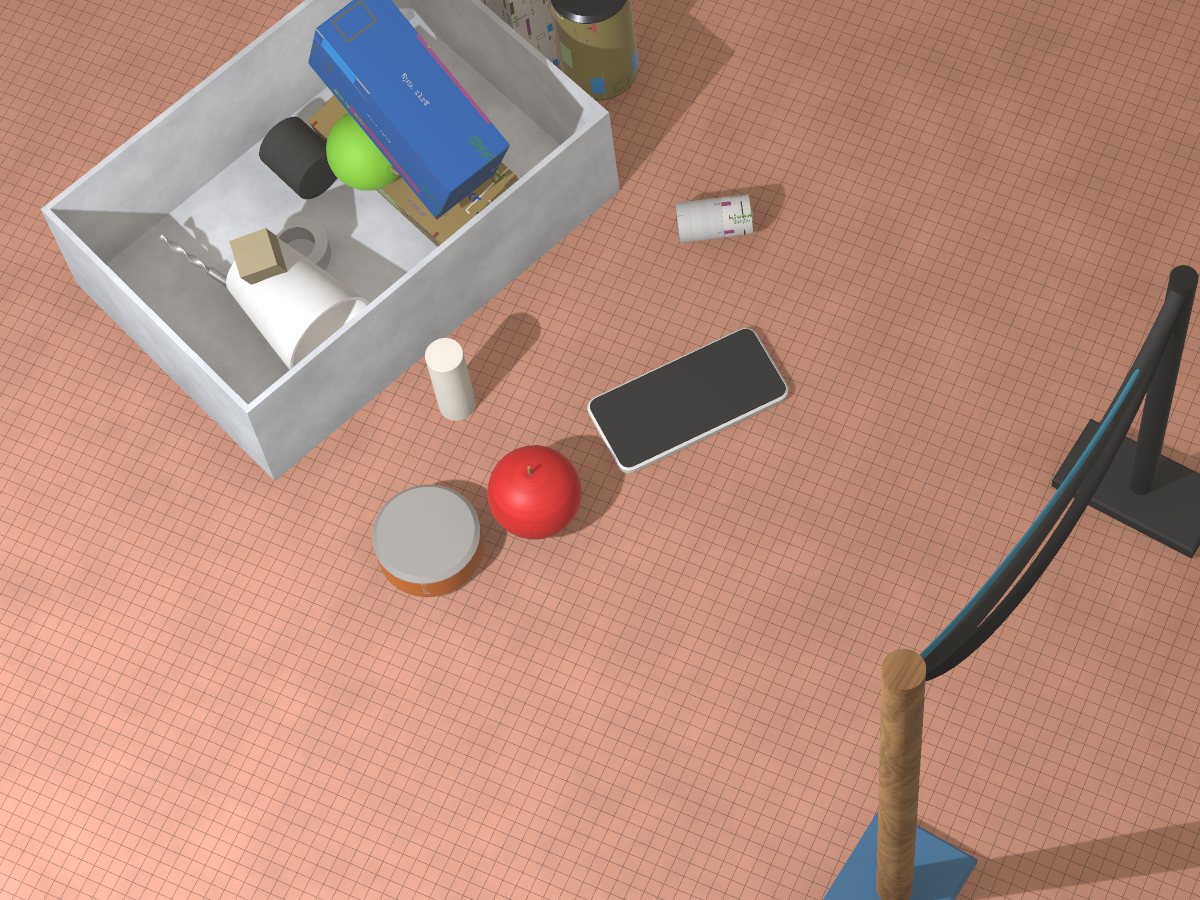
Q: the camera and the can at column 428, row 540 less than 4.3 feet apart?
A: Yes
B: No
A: B
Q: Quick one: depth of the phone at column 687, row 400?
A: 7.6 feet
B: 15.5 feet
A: A
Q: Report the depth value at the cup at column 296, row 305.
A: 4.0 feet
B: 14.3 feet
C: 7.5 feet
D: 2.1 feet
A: C
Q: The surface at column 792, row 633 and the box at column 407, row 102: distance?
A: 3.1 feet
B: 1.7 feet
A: B
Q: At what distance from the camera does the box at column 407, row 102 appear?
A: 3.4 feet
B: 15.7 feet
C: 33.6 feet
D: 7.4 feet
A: D
